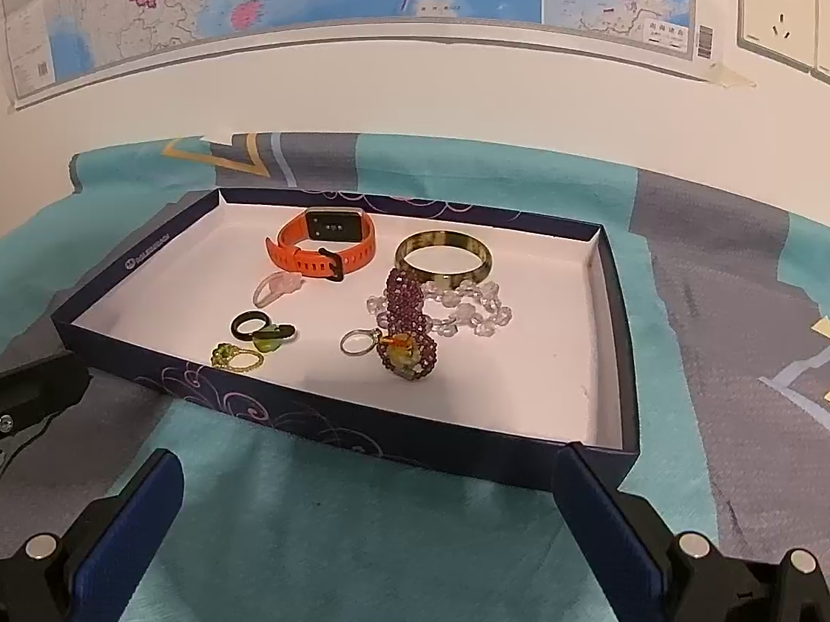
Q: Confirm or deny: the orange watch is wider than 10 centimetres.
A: No
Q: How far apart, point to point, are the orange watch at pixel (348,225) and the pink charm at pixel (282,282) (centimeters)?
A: 6.7 centimetres
